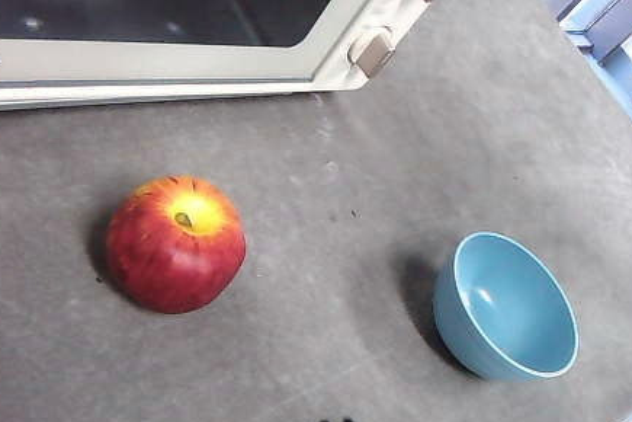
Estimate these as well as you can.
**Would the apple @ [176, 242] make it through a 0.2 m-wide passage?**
Yep

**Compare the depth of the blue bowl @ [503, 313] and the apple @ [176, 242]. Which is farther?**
The blue bowl

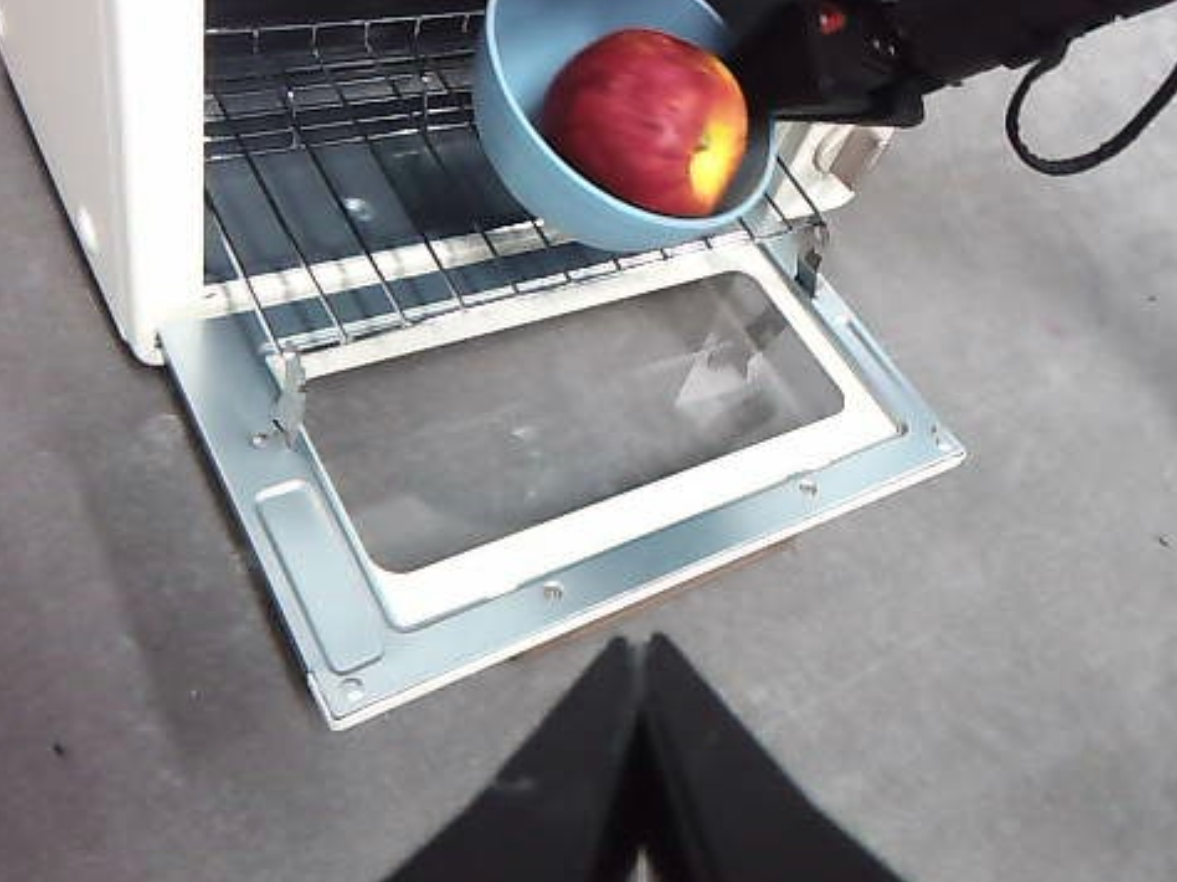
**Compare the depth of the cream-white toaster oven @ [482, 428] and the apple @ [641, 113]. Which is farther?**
The cream-white toaster oven

